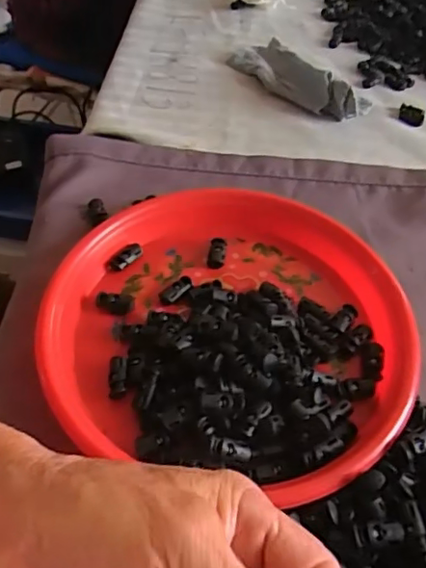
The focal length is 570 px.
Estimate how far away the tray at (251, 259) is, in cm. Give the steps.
Endpoints: (34, 353), (422, 353)
Real span ~ 27.7 cm
Span in the image = 422 - 34 = 388 px
Depth = focal length * real span / span in the image = 570 * 27.7 / 388 = 40.7 cm
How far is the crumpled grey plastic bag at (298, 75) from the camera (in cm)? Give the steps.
Endpoints: (239, 48), (356, 116)
Real span ~ 15.8 cm
Span in the image = sqrt((356 - 239)**2 + (116 - 48)**2) = 135 px
Depth = focal length * real span / span in the image = 570 * 15.8 / 135 = 66.7 cm
